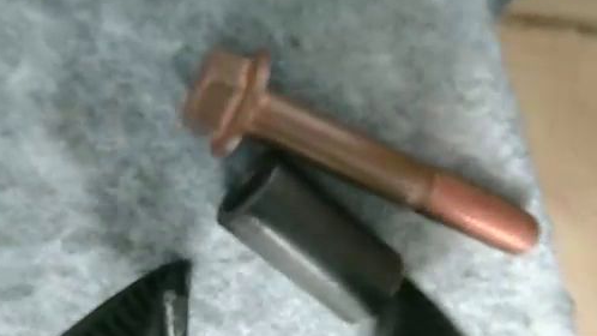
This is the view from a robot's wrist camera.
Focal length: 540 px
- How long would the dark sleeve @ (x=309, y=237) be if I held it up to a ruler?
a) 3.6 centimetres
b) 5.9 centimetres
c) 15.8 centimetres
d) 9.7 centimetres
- a
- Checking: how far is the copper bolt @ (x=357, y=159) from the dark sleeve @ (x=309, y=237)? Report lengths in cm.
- 1.6 centimetres
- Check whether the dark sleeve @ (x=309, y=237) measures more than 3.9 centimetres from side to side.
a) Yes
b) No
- b
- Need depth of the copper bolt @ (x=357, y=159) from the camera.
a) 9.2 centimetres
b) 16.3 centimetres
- a
